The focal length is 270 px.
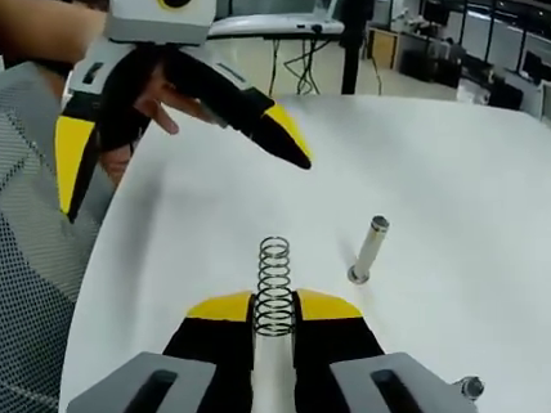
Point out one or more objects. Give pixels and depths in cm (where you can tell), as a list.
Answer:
- spring [273,269]
- white table [461,179]: 30.4 cm

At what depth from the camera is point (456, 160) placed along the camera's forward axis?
1.127 ft

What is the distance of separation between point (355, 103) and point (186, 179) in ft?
1.234

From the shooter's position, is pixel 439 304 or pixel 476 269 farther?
pixel 476 269

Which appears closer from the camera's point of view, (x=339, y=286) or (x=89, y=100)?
(x=89, y=100)

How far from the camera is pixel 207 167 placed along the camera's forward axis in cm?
30.2

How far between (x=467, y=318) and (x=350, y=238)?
0.124 meters

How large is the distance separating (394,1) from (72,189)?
6519 millimetres

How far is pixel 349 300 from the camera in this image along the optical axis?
0.181m

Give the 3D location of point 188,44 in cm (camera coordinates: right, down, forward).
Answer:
(-6.4, -11.9, 17.0)

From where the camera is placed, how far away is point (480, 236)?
226 millimetres

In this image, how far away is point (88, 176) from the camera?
110 millimetres

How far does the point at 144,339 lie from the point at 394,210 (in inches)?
9.60

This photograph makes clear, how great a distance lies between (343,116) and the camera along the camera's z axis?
0.442 meters

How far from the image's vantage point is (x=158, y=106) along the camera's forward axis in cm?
23.0

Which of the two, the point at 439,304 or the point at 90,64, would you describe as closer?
the point at 90,64

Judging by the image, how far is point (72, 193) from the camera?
0.093 meters

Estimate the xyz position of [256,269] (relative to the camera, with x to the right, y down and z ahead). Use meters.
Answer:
(-0.014, 0.047, 0.200)
